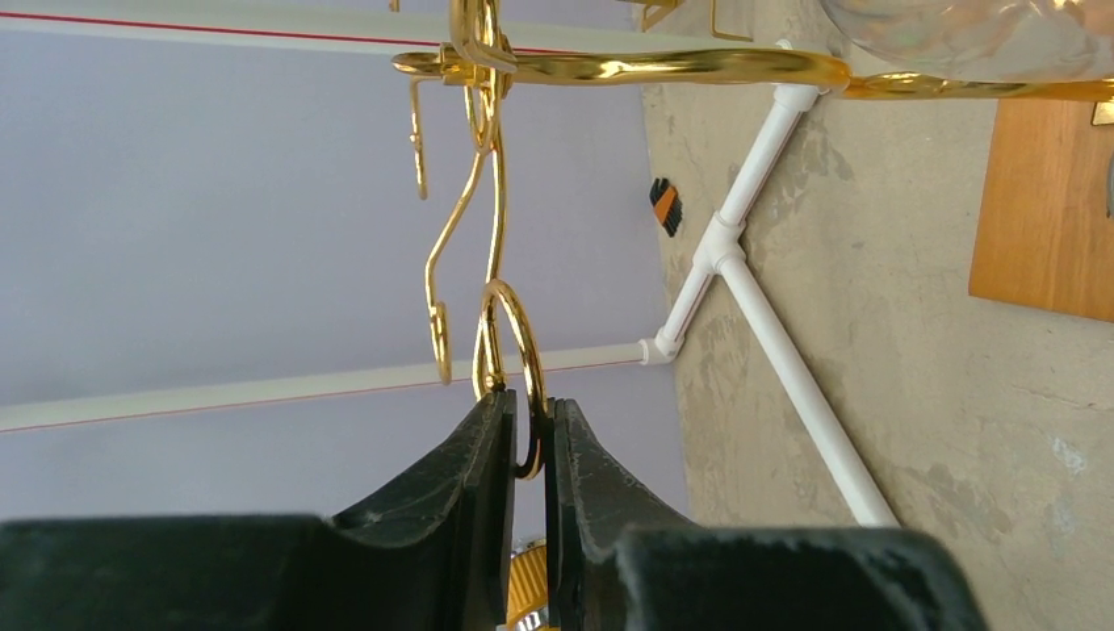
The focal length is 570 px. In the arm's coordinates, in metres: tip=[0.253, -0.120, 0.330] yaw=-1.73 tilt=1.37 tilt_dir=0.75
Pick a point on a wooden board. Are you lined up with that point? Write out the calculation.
Wooden board: pixel (1042, 263)
Spot straight below the gripper: right of the picture
Error right in the picture: about -0.081 m
Error up in the picture: about 0.029 m
Picture right, in the arm's axes = (cos(yaw), sin(yaw)) = (cos(-1.73), sin(-1.73)) = (-0.159, -0.987)
Picture up, in the arm's axes = (-sin(yaw), cos(yaw)) = (0.987, -0.159)
Move = error right * picture right + error up * picture up = -0.081 * (-0.159, -0.987) + 0.029 * (0.987, -0.159) = (0.042, 0.075) m
Target = tip + move = (0.253, -0.120) + (0.042, 0.075) = (0.295, -0.045) m
Length of the move = sqrt(0.042^2 + 0.075^2) = 0.086 m
Lined up (within 0.02 m)? 0.086 >= 0.02, so no
